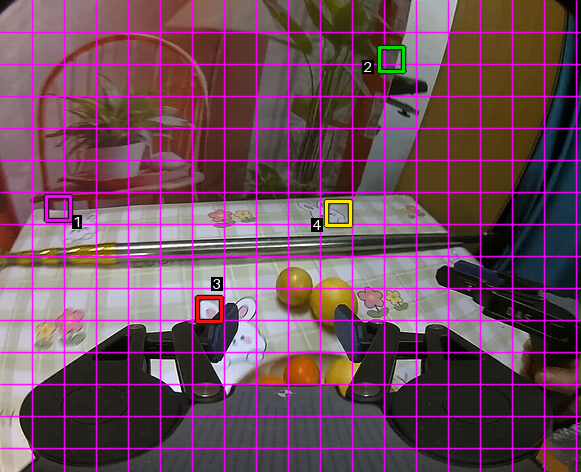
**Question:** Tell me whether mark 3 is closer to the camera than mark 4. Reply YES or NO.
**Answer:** YES

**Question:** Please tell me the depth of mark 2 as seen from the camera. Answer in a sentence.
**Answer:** In this image, the depth of mark 2 is roughly 58.1 centimeters.

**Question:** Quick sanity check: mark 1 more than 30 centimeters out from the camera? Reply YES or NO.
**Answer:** YES

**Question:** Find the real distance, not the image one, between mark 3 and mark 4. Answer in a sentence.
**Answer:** A string stretched from mark 3 to mark 4 would measure 33.2 centimeters.

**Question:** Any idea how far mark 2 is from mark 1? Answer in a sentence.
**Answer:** The vector from mark 2 to mark 1 has a length of 95.3 centimeters.

